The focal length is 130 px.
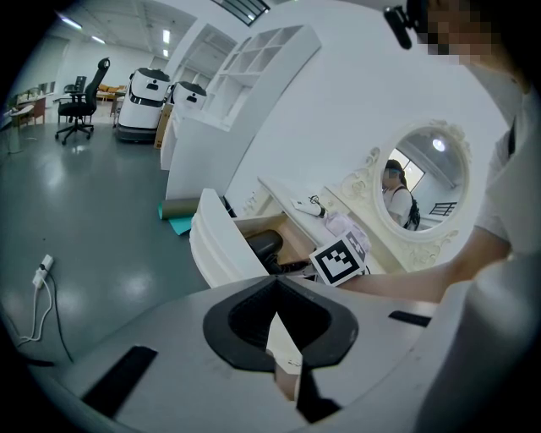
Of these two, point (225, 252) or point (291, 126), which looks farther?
point (291, 126)

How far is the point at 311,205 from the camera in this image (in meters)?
0.376

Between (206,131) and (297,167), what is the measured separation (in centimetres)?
69.1

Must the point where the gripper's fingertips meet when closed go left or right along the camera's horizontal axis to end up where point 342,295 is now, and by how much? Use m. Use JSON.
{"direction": "right", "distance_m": 0.035}

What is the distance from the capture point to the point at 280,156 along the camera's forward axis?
2.889 ft

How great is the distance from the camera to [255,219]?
32.3 centimetres

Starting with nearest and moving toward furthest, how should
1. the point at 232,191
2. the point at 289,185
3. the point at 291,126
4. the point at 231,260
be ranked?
1. the point at 231,260
2. the point at 289,185
3. the point at 291,126
4. the point at 232,191

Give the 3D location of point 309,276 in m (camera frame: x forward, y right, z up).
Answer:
(0.202, 0.065, -0.104)

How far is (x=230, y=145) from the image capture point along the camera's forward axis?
95.4 cm

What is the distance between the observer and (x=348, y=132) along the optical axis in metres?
0.590

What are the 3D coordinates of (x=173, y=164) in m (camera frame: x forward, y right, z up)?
(0.766, -0.719, 0.374)

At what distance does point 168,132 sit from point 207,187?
0.731 metres

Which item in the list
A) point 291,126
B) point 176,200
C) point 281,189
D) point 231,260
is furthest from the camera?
point 176,200

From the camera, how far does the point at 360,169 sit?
22.26 inches

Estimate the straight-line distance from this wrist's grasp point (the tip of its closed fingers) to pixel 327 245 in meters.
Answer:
0.109

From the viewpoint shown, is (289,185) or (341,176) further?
(341,176)

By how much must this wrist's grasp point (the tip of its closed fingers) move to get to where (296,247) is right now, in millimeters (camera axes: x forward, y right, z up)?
(330, 78, -60)

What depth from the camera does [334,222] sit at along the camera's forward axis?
363 millimetres

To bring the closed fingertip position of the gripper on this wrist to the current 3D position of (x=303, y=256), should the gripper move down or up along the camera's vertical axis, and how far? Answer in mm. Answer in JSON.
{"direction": "down", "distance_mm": 91}

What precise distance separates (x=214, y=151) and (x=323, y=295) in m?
1.117

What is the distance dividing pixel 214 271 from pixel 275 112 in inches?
46.39

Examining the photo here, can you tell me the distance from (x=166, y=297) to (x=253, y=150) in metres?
1.229

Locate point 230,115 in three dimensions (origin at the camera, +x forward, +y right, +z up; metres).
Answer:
(1.219, -0.480, 1.159)

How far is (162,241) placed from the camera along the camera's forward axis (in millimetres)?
723

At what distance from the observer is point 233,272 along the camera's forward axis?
0.550ft

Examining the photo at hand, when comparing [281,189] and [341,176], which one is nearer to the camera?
[281,189]

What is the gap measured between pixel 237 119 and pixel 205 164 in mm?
435
